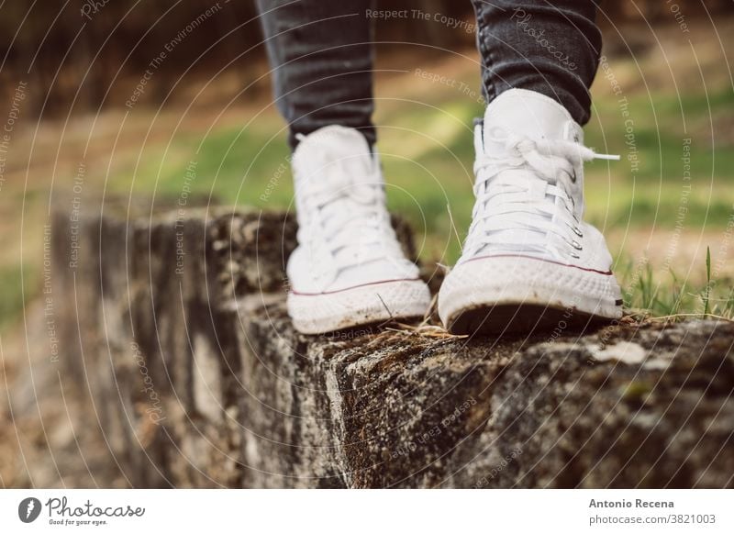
How much distance separates the camera from pixel x=472, y=317? Approx. 0.599 m.
How much distance separates the camera from the white sneaker @ x=528, y=227? Approx. 0.610 m.
How much distance separates the camera from the scuffed sneaker sole @ x=525, y=296? Approx. 0.576 m.
How much distance separates the camera from the sneaker tongue @ x=526, y=119? Approx. 0.629 m.
How much distance separates the camera from pixel x=434, y=416? Approx. 0.597 m.
How much distance separates the camera from pixel x=324, y=169? Approx. 0.763 m.
What is the depth value of pixel x=677, y=431? Approx. 0.506 m.
Tell me how far it is between the sneaker tongue @ x=526, y=119 and the white sneaker @ x=528, y=227. Approx. 0.068 m.
